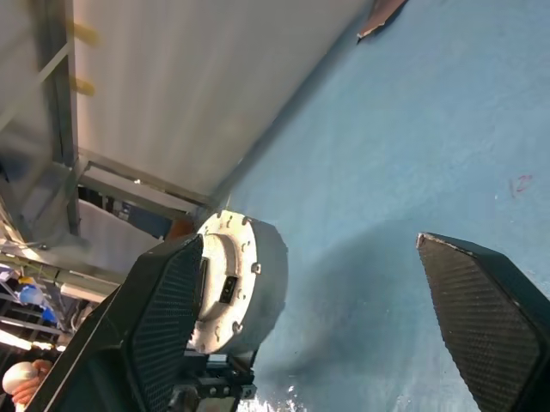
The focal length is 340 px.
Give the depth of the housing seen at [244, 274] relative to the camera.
0.168 m
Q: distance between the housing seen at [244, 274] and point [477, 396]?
0.111 m
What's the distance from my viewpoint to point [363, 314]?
0.249 m
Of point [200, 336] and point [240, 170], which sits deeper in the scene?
Point [240, 170]
